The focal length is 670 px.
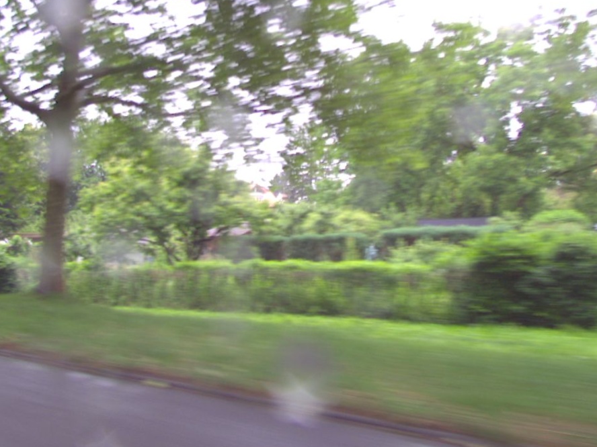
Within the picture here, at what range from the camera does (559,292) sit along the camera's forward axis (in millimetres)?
18402

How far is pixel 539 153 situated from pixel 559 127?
98.7 inches

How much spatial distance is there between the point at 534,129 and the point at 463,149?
8.78m

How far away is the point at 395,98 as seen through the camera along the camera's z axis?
13202 mm

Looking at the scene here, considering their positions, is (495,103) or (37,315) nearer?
(37,315)

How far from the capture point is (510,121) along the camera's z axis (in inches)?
1703

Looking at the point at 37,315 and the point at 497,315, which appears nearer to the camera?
the point at 37,315

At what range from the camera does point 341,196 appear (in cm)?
5241

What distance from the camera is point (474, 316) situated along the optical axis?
65.0ft

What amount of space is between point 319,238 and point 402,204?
51.1ft

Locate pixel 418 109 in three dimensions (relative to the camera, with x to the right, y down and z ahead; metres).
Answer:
(2.77, -2.60, 16.13)

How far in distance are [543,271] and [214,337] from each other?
12.7 m

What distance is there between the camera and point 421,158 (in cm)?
1678

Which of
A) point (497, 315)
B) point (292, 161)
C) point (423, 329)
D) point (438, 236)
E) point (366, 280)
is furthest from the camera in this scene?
point (438, 236)

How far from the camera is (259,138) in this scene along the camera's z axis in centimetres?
1762

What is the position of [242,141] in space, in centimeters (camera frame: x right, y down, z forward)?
(-168, -236, 1989)

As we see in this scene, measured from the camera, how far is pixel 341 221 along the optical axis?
3750 centimetres

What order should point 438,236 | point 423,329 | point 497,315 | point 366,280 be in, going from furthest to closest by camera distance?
1. point 438,236
2. point 366,280
3. point 497,315
4. point 423,329

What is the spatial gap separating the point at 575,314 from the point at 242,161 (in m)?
10.0

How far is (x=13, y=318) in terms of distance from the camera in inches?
424

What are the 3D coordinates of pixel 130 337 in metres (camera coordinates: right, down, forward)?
(-2.21, 1.45, 8.59)

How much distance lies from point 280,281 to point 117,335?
15472 millimetres

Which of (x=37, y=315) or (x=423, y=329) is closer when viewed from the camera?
(x=37, y=315)
